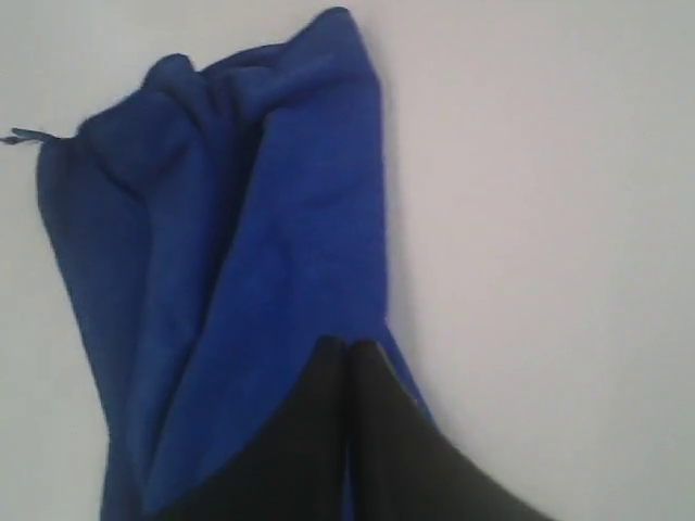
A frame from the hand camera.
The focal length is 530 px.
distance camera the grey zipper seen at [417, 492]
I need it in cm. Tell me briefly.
No grey zipper in view, so I can't say.
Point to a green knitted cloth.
There isn't a green knitted cloth in this view.
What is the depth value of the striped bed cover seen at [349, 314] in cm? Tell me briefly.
I don't see the striped bed cover anywhere in the frame.
